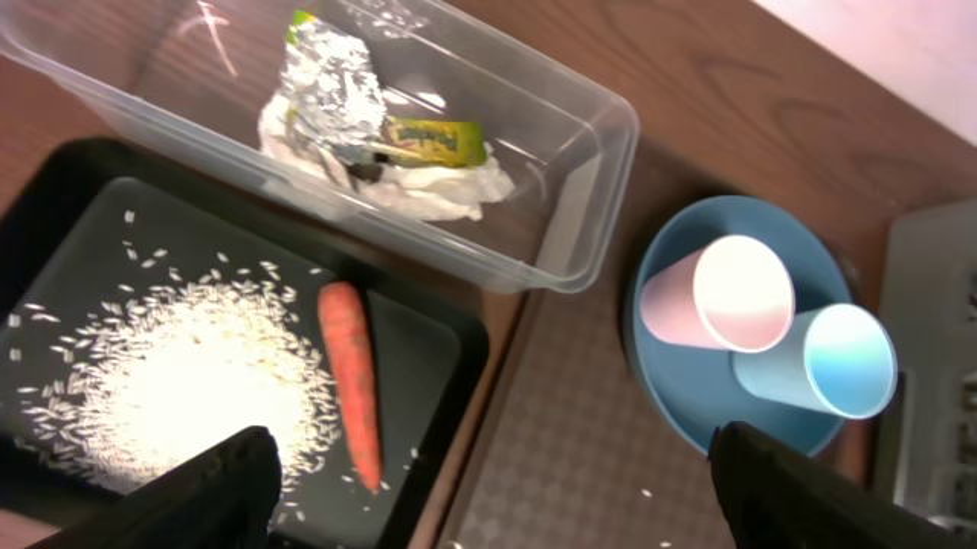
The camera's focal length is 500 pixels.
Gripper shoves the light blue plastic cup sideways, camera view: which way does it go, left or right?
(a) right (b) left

(a)

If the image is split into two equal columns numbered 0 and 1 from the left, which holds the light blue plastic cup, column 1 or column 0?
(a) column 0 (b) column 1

(b)

